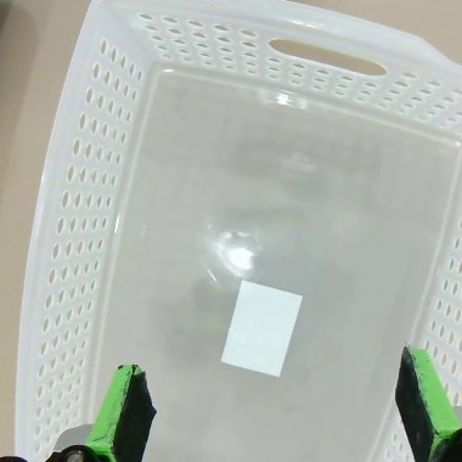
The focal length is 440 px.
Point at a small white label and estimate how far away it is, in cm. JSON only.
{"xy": [262, 327], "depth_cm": 25.4}
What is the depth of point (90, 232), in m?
0.220
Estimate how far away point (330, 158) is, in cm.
24.1
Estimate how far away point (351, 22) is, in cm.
16.1
